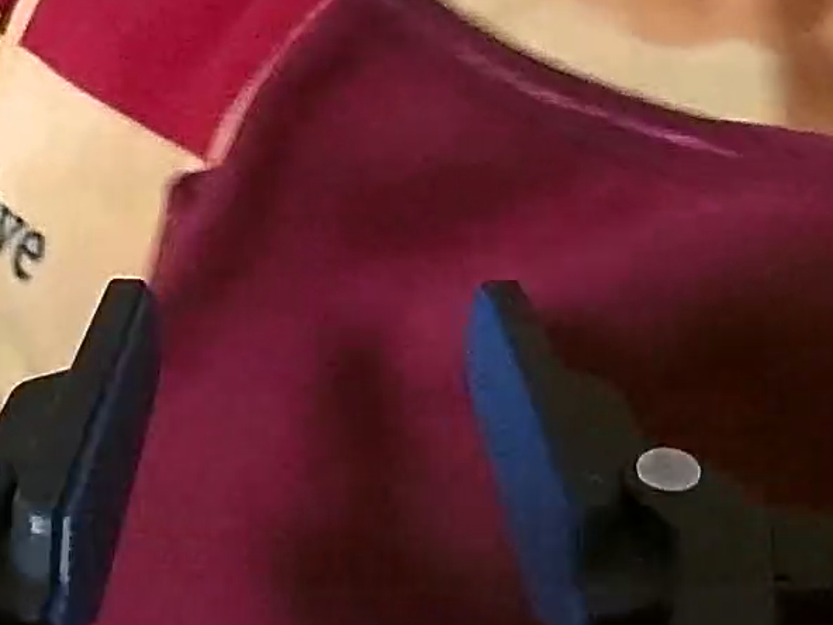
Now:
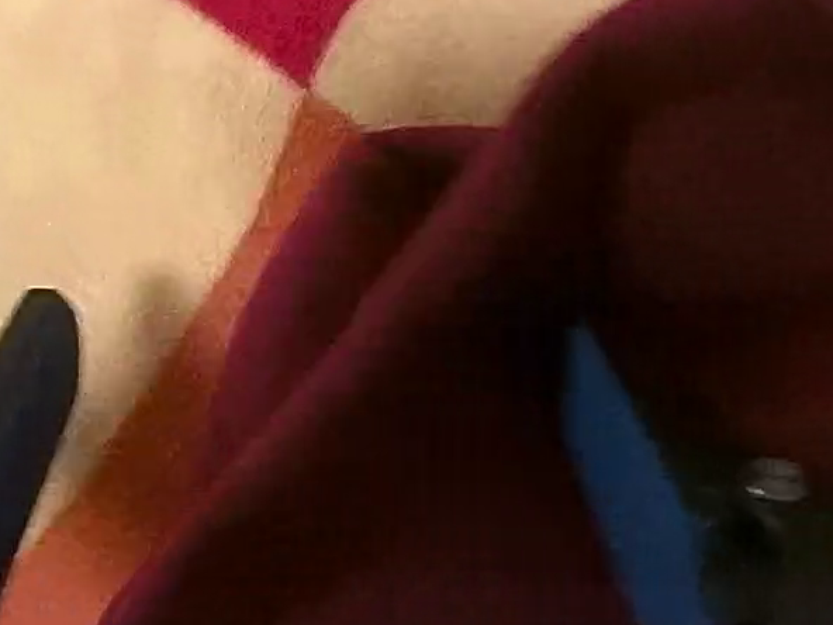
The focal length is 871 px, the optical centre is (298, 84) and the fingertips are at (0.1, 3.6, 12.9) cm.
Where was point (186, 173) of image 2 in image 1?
[154, 223]
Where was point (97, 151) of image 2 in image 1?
[109, 220]
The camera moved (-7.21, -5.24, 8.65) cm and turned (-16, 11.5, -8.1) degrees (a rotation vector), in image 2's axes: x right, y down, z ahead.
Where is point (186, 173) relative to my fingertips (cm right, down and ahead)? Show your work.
Match in image 1: (154, 223)
Lens distortion: small
Corrected for the turn = (154, 223) rotated by (16, -11.5, 8.1) degrees = (-36, -57)
Parallax in y = -57 - 173 = -230 px
Pixels from centre = -57 - 84 = -141 px
Depth = (focal length * move down - pixels from centre * move ahead) / parallax = (871 * (-5.24) - (-141) * 8.65) / (-230) = (-4564.04 - (-1219.65)) / (-230) = -3344.39 / (-230) = 14.5 cm
Right of the camera = (x - centre x) * depth / focal length = (186 - 298) * 14.5 / 871 = -1.9 cm
Down from the camera = (y - centre y) * depth / focal length = (173 - 84) * 14.5 / 871 = 1.5 cm
Offset = (right, down, depth) - fingertips = (-1.9, 1.5, 14.5) - (0.1, 3.6, 12.9) = (-2.0, -2.1, 1.6) cm
Would closing now pinch that exact spot? no
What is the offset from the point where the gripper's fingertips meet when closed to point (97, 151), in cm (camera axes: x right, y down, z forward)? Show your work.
Match in image 1: (109, 220)
Lens distortion: small
Corrected for the turn = (109, 220) rotated by (16, -11.5, 8.1) degrees = (-87, -67)
Parallax in y = -67 - 151 = -218 px
Pixels from centre = -67 - 84 = -151 px
Depth = (focal length * move down - pixels from centre * move ahead) / parallax = (871 * (-5.24) - (-151) * 8.65) / (-218) = (-4564.04 - (-1306.15)) / (-218) = -3257.89 / (-218) = 14.9 cm
Right of the camera = (x - centre x) * depth / focal length = (97 - 298) * 14.9 / 871 = -3.4 cm
Down from the camera = (y - centre y) * depth / focal length = (151 - 84) * 14.9 / 871 = 1.1 cm
Offset = (right, down, depth) - fingertips = (-3.4, 1.1, 14.9) - (0.1, 3.6, 12.9) = (-3.5, -2.5, 2.0) cm
Would closing now pinch that exact spot? no
